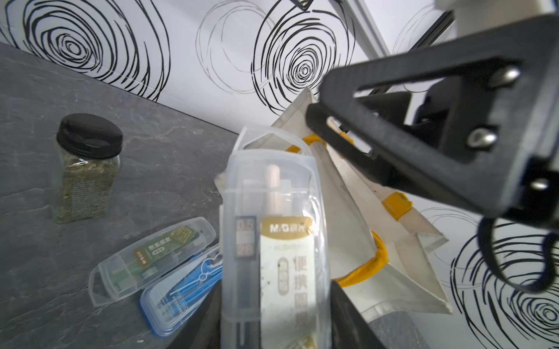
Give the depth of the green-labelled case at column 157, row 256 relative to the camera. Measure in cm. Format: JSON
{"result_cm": 22}
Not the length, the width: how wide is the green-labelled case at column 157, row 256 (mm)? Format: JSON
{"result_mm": 45}
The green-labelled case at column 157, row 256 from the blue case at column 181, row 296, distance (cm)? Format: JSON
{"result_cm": 5}
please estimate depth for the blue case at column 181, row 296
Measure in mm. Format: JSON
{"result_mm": 211}
